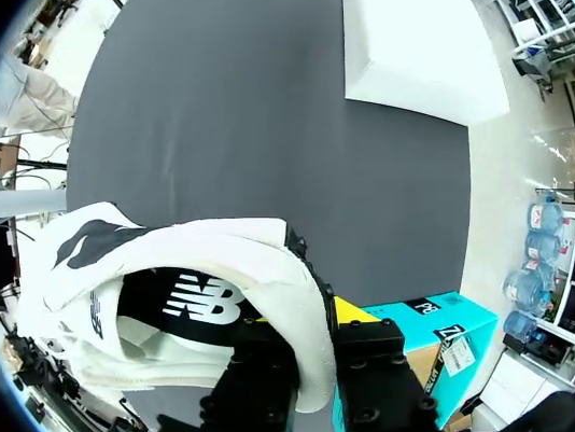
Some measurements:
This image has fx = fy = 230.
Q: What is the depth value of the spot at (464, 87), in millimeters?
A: It's about 226 millimeters away.
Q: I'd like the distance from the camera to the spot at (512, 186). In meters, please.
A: The camera is 1.190 meters from the spot at (512, 186).
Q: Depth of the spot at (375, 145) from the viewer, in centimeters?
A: 37.3 centimeters.
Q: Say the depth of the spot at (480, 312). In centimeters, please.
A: The depth is 28.4 centimeters.
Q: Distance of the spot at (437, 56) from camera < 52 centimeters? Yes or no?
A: yes
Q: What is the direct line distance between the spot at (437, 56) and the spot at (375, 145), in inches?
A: I'd say 7.9 inches.
